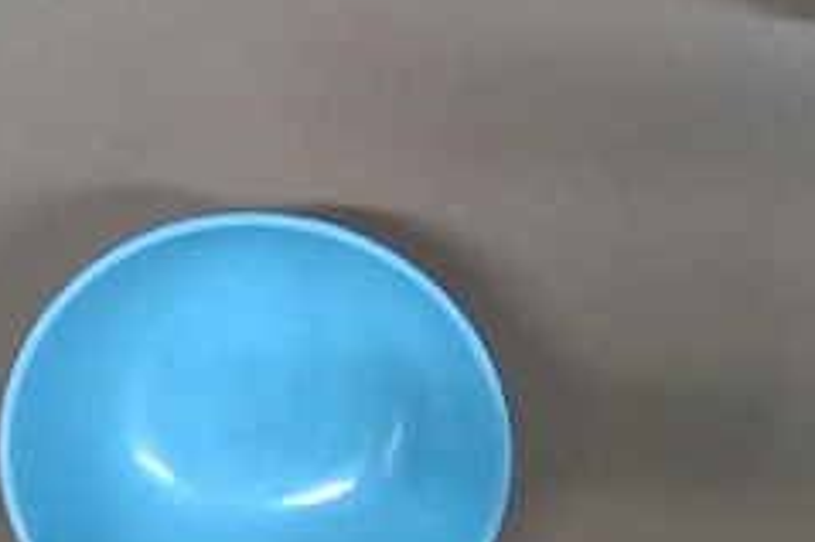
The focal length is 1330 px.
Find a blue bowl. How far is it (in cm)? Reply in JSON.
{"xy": [254, 420], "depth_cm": 39.6}
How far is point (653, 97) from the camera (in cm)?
37.5
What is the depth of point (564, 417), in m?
0.400
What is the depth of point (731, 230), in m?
0.382
